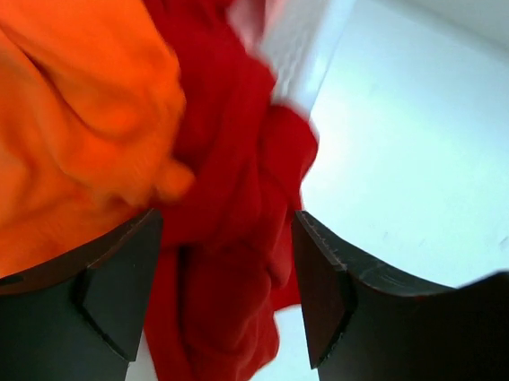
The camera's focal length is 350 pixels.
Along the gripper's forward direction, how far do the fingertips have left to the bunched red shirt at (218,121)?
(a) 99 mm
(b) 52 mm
b
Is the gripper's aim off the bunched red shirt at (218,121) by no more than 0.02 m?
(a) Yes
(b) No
a
